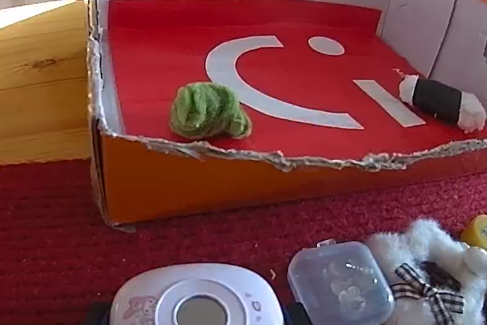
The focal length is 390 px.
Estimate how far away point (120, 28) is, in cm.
28.6
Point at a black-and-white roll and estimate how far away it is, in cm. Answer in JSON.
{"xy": [444, 100], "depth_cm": 21.5}
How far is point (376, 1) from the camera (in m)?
0.286
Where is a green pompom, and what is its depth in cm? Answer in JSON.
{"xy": [207, 113], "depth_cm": 18.1}
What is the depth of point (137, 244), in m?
0.156
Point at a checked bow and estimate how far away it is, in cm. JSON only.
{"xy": [431, 287], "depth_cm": 11.9}
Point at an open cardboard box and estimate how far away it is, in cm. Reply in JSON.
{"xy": [292, 179], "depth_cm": 14.3}
